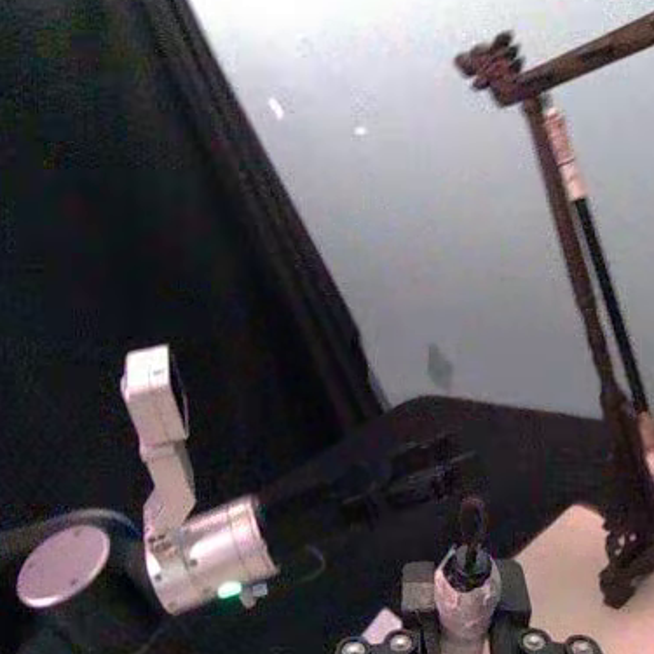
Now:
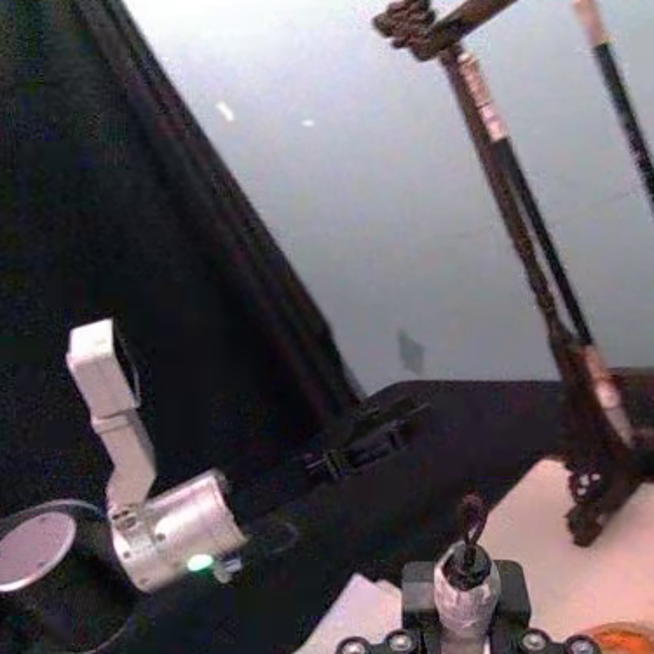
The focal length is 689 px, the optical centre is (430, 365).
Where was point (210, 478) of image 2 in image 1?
[246, 505]
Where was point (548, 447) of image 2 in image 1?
[582, 492]
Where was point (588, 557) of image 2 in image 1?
[619, 620]
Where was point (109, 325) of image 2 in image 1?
[165, 354]
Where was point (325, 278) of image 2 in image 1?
[360, 284]
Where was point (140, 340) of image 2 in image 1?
[171, 331]
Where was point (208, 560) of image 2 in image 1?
[237, 588]
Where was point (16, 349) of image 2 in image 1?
[49, 331]
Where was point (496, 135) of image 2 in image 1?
[573, 194]
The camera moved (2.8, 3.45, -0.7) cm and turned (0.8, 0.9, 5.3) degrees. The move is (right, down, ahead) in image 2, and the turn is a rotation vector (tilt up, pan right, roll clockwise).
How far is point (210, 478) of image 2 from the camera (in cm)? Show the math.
Match in image 1: (246, 505)
Lens distortion: small
Corrected for the turn = (246, 505) rotated by (-0.8, -0.9, -5.3) degrees = (248, 533)
Disparity in y = 533 - 478 = 55 px
Pixels from centre = 533 - 365 = 168 px
Depth = (focal length * move down - pixels from centre * move ahead) / disparity = (689 * 3.45 - 168 * (-0.7)) / 55 = (2377.05 - (-117.6)) / 55 = 2494.65 / 55 = 45.4 cm
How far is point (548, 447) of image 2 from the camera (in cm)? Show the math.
Match in image 1: (582, 492)
Lens distortion: small
Corrected for the turn = (582, 492) rotated by (-0.8, -0.9, -5.3) degrees = (583, 487)
Disparity in y = 487 - 447 = 40 px
Pixels from centre = 487 - 365 = 122 px
Depth = (focal length * move down - pixels from centre * move ahead) / disparity = (689 * 3.45 - 122 * (-0.7)) / 40 = (2377.05 - (-85.4)) / 40 = 2462.45 / 40 = 61.6 cm
